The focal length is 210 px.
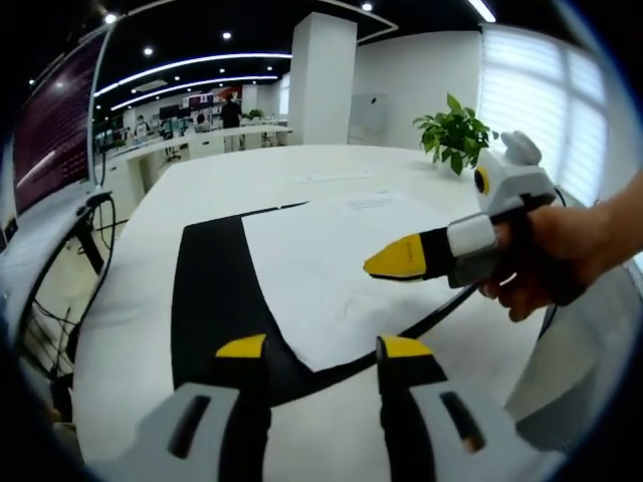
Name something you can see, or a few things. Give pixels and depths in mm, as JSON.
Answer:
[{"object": "potted plant", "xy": [458, 136], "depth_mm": 674}, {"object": "black cover", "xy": [205, 291], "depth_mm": 211}]

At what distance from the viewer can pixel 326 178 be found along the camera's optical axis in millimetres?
561

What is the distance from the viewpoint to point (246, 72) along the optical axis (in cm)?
476.4

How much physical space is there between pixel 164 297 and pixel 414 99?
335.5 cm

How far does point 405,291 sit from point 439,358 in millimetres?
87

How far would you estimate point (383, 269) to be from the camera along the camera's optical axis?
0.508 feet

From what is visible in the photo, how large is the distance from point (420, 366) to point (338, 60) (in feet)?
10.646

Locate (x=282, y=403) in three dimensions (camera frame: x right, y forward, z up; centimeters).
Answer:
(-3.2, 12.5, -12.5)

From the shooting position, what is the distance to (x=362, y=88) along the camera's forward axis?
3.113m

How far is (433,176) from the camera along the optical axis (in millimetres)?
737

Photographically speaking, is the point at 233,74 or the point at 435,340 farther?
the point at 233,74

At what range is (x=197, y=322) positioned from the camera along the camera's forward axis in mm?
176

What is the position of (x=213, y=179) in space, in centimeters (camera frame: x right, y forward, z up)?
(-32.7, 54.7, 18.2)

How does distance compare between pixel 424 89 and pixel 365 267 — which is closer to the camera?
pixel 365 267

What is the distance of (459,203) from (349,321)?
51.4 cm

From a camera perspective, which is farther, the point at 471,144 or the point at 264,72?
the point at 264,72

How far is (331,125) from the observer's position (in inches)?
105.56

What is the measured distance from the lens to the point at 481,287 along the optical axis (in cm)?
14.9
